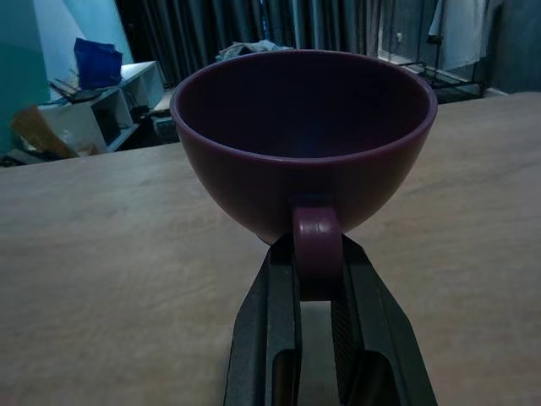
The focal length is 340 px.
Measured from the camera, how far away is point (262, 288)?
8.0cm

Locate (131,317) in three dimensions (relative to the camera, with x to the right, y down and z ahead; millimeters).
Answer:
(-89, 76, 219)

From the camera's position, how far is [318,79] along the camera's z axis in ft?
0.55

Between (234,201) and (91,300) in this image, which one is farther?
(91,300)

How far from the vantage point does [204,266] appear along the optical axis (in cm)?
25.1

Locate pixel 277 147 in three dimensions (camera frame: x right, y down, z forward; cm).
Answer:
(0.4, -2.7, 18.2)

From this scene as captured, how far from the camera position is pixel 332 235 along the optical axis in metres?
0.08

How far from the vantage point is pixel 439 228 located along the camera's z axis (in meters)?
0.24

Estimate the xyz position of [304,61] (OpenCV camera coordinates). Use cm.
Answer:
(1.6, -6.6, 16.7)

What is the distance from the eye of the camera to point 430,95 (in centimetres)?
11.4

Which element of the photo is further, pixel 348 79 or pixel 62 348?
pixel 62 348

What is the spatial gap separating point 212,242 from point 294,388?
0.686 ft

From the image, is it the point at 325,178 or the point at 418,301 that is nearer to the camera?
the point at 325,178

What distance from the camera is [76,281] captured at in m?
0.25

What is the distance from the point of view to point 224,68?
15.4 cm

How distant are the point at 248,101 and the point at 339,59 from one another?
0.05m

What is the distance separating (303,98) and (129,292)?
174 millimetres

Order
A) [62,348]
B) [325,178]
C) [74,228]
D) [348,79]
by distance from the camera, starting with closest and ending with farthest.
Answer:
[325,178]
[348,79]
[62,348]
[74,228]

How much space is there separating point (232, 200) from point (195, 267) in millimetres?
157

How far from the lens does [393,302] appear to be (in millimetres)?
75

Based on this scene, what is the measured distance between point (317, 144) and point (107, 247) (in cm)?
20.0

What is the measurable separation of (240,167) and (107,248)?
0.23 meters

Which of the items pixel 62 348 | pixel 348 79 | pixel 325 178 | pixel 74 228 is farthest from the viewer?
pixel 74 228
